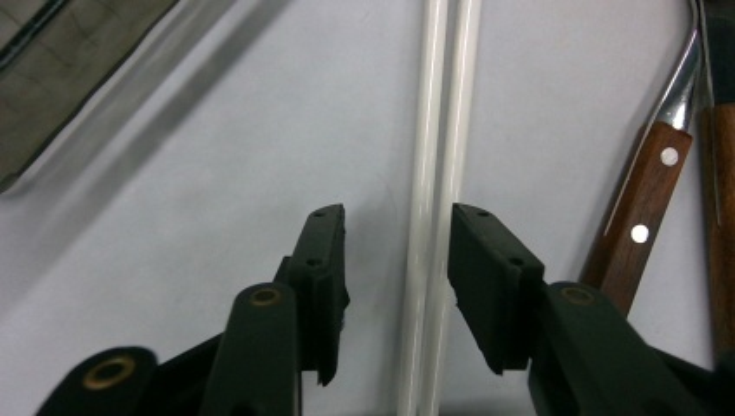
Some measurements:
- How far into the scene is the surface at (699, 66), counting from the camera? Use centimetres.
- 12.4 centimetres
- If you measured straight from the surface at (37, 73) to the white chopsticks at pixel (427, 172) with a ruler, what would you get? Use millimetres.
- 109 millimetres
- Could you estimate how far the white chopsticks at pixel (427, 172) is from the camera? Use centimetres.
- 12.4 centimetres
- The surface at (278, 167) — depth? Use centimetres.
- 12.2 centimetres
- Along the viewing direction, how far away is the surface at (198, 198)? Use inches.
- 4.7 inches
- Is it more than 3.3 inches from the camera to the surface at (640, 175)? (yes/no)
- yes
